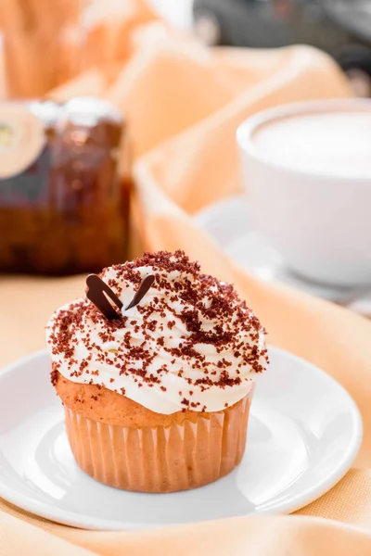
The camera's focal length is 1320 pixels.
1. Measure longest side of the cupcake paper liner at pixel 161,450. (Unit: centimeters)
roughly 5.9 cm
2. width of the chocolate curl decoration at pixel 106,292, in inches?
roughly 0.8 in
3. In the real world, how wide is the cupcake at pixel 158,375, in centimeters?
roughly 6.9 cm
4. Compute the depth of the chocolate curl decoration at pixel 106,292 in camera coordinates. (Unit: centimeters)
roughly 44.7 cm
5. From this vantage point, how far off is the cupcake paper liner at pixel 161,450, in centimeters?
roughly 45.0 cm
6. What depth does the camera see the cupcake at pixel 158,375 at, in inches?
roughly 17.1 in
